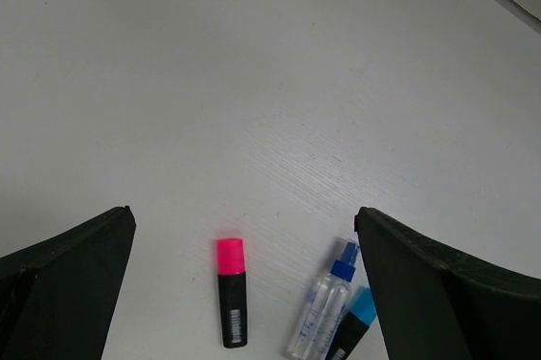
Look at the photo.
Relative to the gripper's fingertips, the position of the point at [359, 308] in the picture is lower.
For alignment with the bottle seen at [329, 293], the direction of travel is right.
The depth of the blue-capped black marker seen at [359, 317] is 38.6 cm.
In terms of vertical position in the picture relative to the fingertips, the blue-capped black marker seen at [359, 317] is further down.
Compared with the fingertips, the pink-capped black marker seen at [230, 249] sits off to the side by 2.2 cm left.
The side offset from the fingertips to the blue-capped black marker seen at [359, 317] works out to 11.0 cm right.
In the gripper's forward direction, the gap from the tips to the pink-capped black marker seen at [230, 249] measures 9.0 cm.
